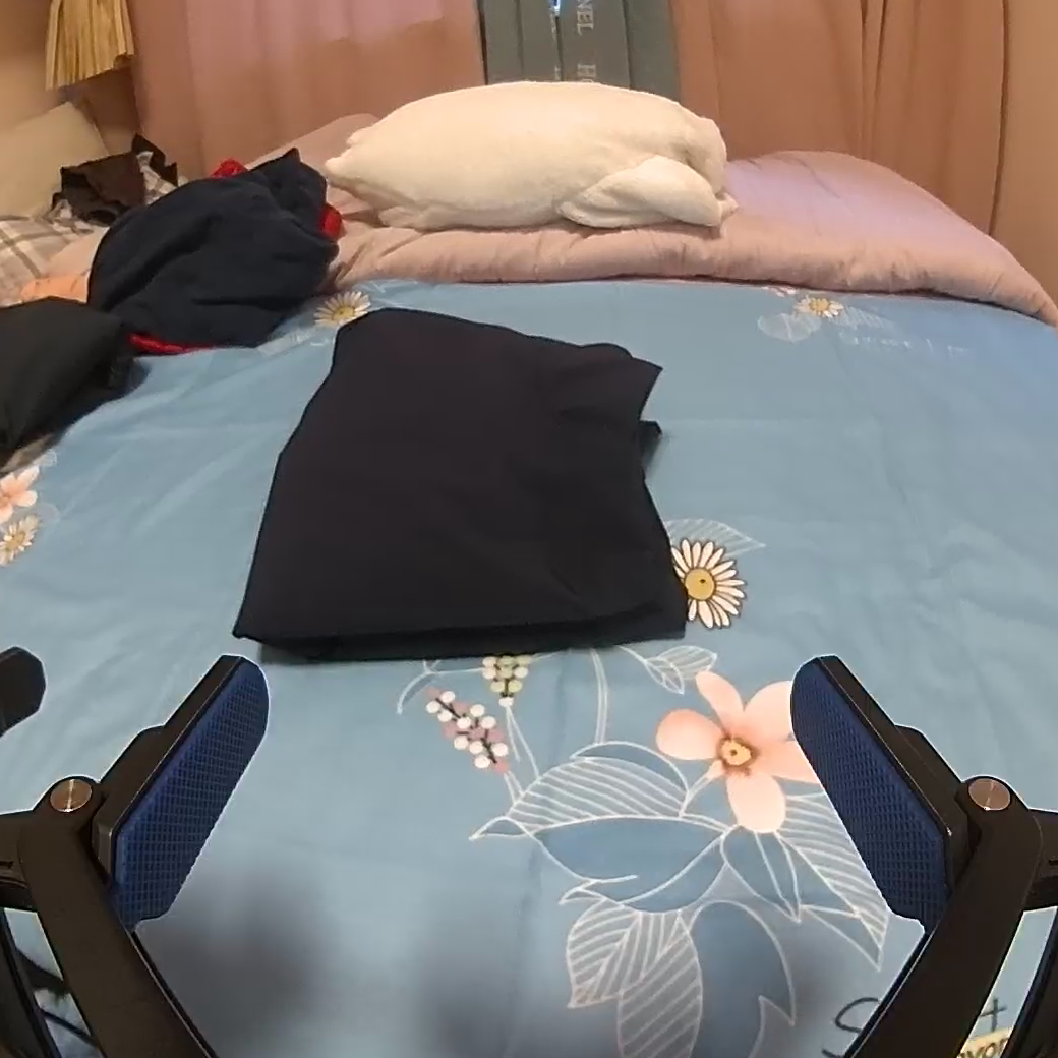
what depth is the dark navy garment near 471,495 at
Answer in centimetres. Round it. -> Roughly 39 centimetres
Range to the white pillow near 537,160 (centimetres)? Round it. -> Roughly 69 centimetres
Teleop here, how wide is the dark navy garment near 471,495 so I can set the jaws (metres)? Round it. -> Roughly 0.25 metres
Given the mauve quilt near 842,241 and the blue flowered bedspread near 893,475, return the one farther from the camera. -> The mauve quilt
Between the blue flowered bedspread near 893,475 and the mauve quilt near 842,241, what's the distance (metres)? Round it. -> Roughly 0.41 metres
